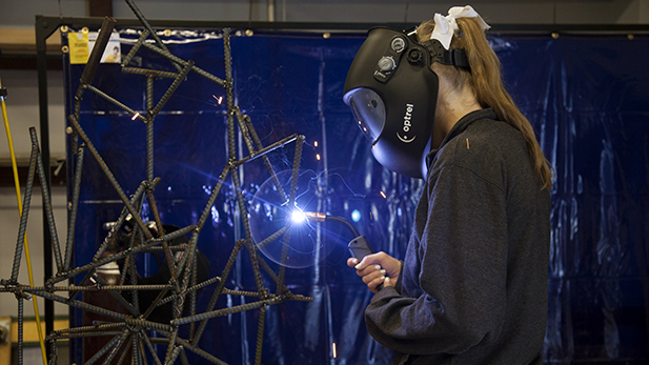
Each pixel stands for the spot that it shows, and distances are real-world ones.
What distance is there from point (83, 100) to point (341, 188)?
141cm

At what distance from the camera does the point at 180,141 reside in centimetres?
235

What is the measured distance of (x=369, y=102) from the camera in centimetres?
123

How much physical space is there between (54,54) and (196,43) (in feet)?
3.47

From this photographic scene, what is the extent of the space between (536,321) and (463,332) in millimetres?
218

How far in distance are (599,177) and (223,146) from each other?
207cm

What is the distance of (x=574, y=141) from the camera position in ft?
8.11

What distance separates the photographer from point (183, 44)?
2.33 meters

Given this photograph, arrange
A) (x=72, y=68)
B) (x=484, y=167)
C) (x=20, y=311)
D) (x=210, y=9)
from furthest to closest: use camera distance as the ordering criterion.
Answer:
(x=210, y=9), (x=72, y=68), (x=20, y=311), (x=484, y=167)

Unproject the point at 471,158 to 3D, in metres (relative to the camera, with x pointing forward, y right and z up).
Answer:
(0.89, 0.30, 0.05)

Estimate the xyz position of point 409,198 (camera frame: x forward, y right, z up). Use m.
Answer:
(2.44, 0.47, -0.09)

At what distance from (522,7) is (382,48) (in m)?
2.58

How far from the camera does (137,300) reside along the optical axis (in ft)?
5.23

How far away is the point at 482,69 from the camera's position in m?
1.07

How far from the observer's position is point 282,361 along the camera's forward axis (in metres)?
2.38

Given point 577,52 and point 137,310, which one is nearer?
point 137,310

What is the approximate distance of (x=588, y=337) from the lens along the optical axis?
2.47m

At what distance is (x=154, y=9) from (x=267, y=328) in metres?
2.21

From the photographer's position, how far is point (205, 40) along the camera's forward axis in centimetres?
233

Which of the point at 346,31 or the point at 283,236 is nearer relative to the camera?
the point at 283,236

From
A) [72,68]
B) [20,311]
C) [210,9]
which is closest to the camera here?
[20,311]

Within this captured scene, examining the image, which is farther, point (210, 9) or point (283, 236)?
point (210, 9)

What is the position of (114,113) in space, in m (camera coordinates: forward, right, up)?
(2.30, -1.09, 0.36)
